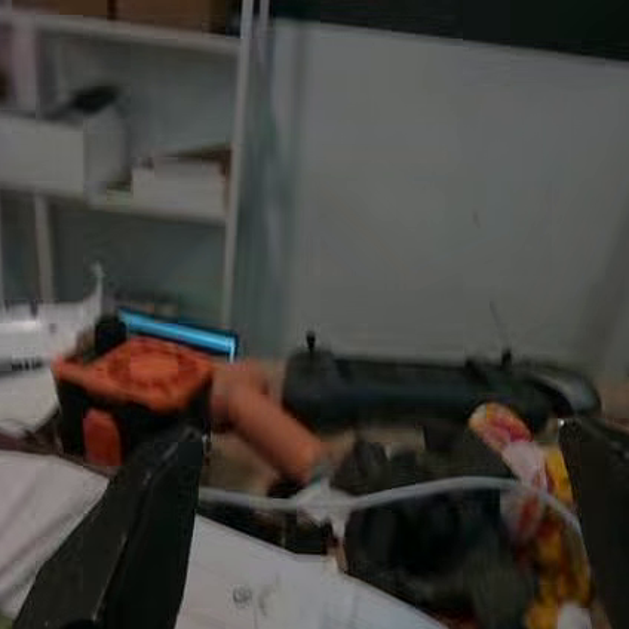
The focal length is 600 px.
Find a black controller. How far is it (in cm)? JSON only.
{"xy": [331, 392], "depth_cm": 43.2}
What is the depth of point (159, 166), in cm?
119.9
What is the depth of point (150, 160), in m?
1.211
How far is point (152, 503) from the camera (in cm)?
7.9
